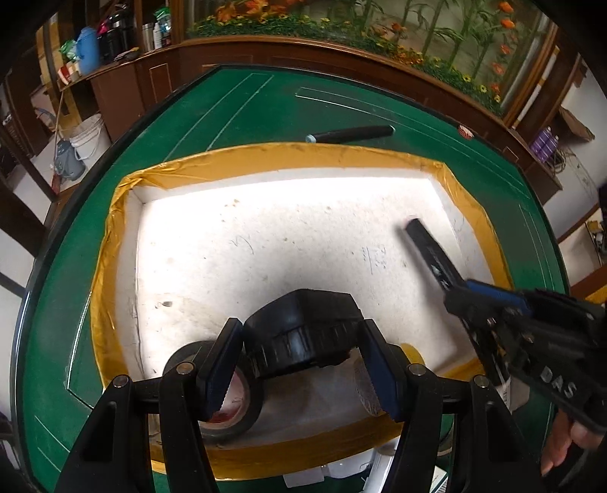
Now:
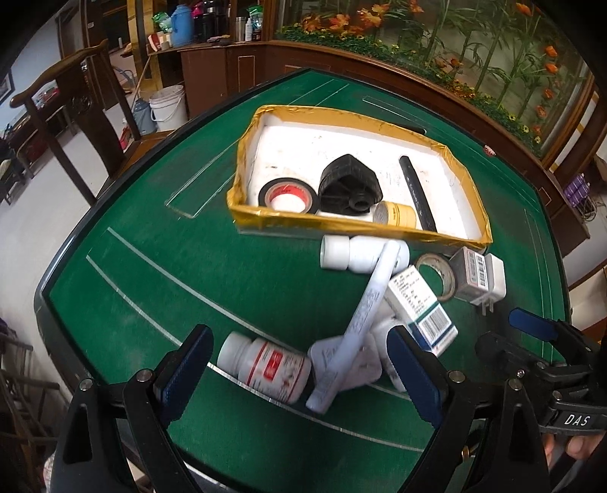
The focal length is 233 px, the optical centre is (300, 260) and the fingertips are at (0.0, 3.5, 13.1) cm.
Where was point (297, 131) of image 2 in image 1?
[196, 199]
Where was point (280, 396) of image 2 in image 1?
out of view
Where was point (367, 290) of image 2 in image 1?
out of view
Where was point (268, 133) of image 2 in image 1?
[149, 218]
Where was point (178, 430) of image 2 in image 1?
out of view
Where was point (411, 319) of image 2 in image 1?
out of view
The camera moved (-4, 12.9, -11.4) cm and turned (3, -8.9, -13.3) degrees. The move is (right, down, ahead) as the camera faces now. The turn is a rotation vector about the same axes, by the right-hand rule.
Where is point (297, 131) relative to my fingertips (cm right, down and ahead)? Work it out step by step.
Same point in image 1: (196, 199)
Lens distortion: too large to triangulate
Estimated depth ≈ 29.0 cm
Right of the camera ≈ -0.3 cm
Down from the camera ≈ -18.1 cm
From the fingertips = (right, down, depth) − fingertips = (-0.3, -18.1, 29.0) − (0.0, 3.5, 13.1) = (-0.3, -21.6, 15.9) cm
Is that point where the fingertips would close? no
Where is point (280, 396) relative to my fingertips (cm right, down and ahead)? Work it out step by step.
Same point in image 1: out of view, so can't triangulate
Estimated depth ≈ 13.4 cm
Right of the camera ≈ -1.3 cm
Down from the camera ≈ 8.9 cm
From the fingertips = (right, down, depth) − fingertips = (-1.3, 8.9, 13.4) − (0.0, 3.5, 13.1) = (-1.3, 5.4, 0.3) cm
Is that point where the fingertips would close? no
